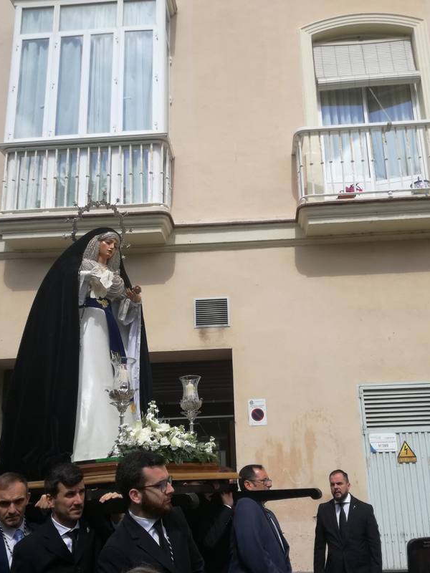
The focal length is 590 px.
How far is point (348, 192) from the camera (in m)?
8.305
